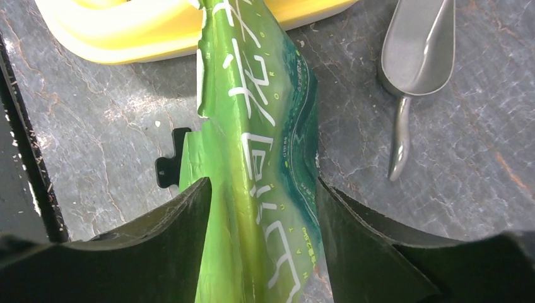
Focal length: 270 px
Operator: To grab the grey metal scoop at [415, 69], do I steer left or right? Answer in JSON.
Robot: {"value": "right"}
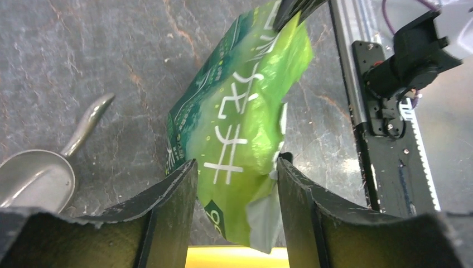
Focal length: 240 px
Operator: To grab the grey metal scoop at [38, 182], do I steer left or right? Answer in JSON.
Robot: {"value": "left"}
